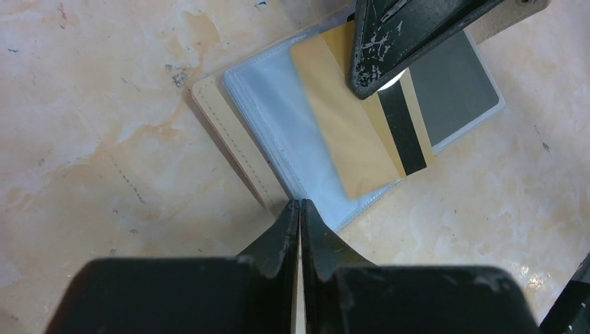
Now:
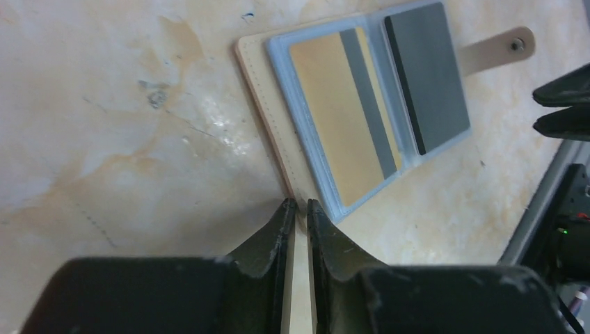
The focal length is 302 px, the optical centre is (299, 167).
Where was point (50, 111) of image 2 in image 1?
[98, 90]
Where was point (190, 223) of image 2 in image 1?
[208, 188]
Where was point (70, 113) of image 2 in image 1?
[112, 91]
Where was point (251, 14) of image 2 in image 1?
[264, 2]
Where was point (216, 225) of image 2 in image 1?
[231, 191]
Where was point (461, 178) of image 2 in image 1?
[515, 161]
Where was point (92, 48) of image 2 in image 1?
[130, 40]
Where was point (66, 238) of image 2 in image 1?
[106, 191]
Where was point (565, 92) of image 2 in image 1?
moved
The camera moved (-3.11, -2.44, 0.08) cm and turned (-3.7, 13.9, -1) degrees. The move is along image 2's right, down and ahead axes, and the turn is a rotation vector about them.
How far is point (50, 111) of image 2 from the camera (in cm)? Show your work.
Match in image 1: (98, 90)
Lens distortion: small
With the camera's turn undone = (98, 90) rotated by (3.7, -13.9, 1) degrees = (-36, 43)
Shift in x = -36 − 50 = -86 px
Pixels from centre = -36 − 299 = -335 px
Depth = (focal length × move right − pixels from centre × move ahead) / shift = (302 × (-3.11) − (-335) × 0.08) / (-86) = (-939.22 − (-26.8)) / (-86) = -912.42 / (-86) = 10.6 cm
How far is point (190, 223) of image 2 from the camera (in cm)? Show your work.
Match in image 1: (208, 188)
Lens distortion: small
With the camera's turn undone = (208, 188) rotated by (3.7, -13.9, 1) degrees = (120, 167)
Shift in x = 120 − 190 = -70 px
Pixels from centre = 120 − 299 = -179 px
Depth = (focal length × move right − pixels from centre × move ahead) / shift = (302 × (-3.11) − (-179) × 0.08) / (-70) = (-939.22 − (-14.32)) / (-70) = -924.9 / (-70) = 13.2 cm
